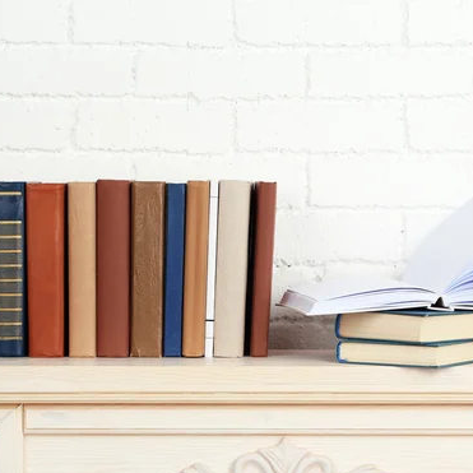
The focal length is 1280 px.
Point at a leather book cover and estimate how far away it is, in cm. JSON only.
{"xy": [114, 268], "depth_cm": 146.0}
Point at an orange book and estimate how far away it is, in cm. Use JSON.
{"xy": [195, 269], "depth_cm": 146.2}
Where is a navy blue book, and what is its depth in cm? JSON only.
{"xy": [432, 324], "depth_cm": 137.5}
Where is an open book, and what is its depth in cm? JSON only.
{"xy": [445, 273], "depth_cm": 146.8}
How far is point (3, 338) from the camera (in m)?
1.458
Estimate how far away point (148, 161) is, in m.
1.623
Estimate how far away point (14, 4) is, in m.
1.622
